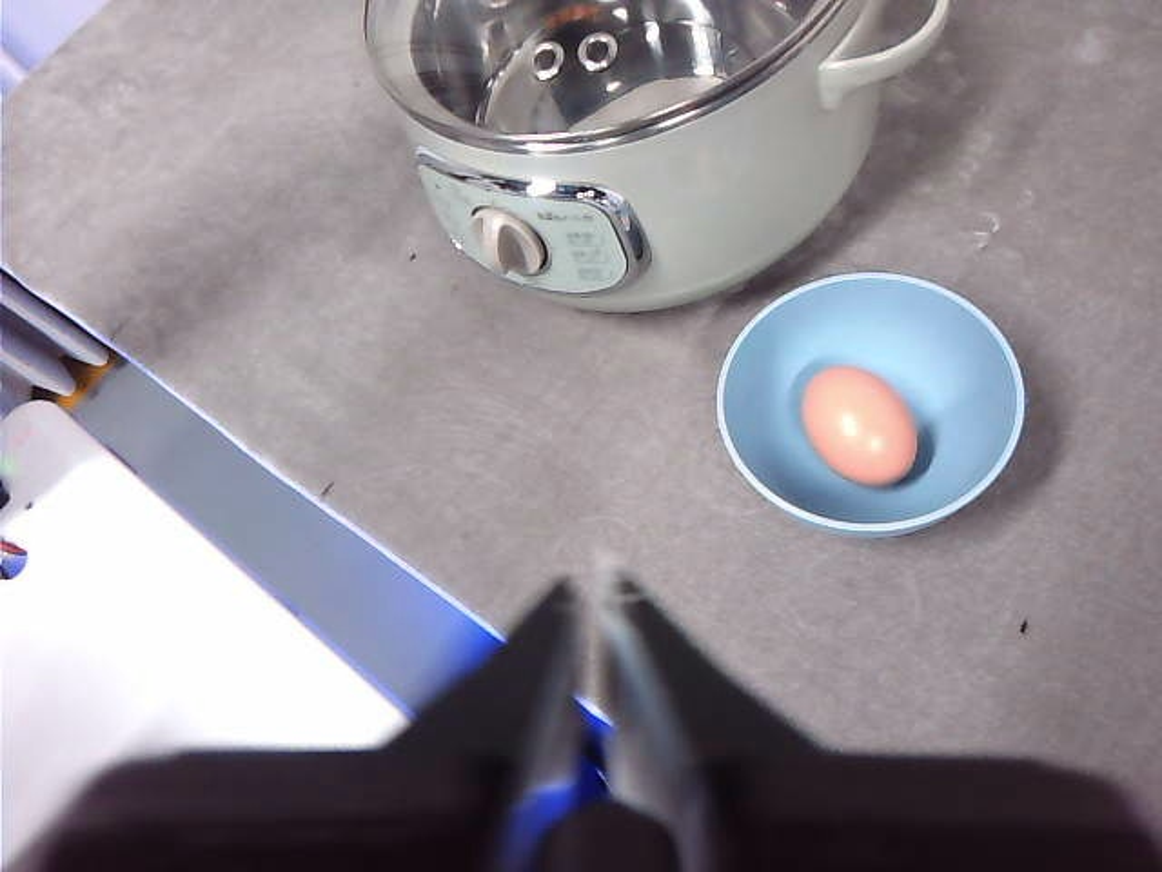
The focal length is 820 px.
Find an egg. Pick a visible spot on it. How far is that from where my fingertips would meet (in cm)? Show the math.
Where the fingertips would meet: pixel (595, 591), depth ≈ 13.4 cm
Egg: pixel (861, 422), depth ≈ 35.6 cm
Forward = object depth − fingertip depth = 35.6 − 13.4 = 22.2 cm
Right of the fingertips ≈ 11.5 cm
Down from the fingertips ≈ -3.1 cm
Distance = √(forward² + right² + down²) = √(22.2² + 11.5² + (-3.1)²) = 25.2 cm
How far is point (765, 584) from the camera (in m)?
0.37
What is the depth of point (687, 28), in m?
0.49
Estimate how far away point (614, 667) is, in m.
0.11
